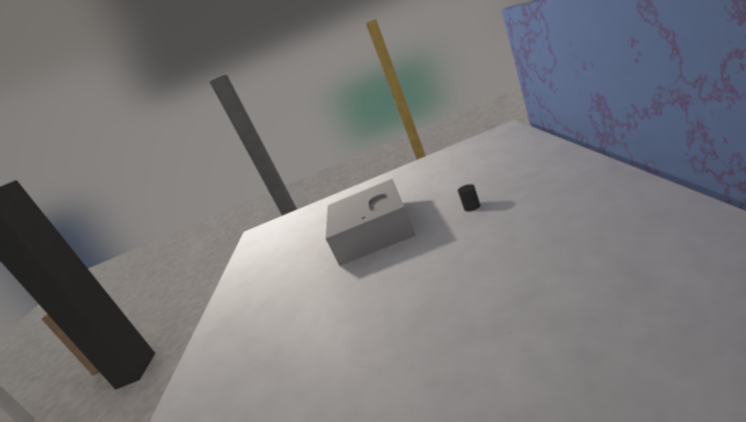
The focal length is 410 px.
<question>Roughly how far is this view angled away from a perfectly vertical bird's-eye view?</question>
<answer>68°</answer>
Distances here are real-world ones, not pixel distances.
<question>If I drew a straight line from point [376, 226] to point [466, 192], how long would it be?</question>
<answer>181 millimetres</answer>
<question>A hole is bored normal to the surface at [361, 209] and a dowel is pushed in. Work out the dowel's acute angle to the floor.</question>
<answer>90°</answer>
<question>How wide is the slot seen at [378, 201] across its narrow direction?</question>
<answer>42 millimetres</answer>
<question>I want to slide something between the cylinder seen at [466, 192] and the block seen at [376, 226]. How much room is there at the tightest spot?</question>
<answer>105 millimetres</answer>
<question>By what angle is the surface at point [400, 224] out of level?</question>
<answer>90°</answer>
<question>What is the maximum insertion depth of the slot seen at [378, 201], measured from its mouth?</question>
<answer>10 millimetres</answer>
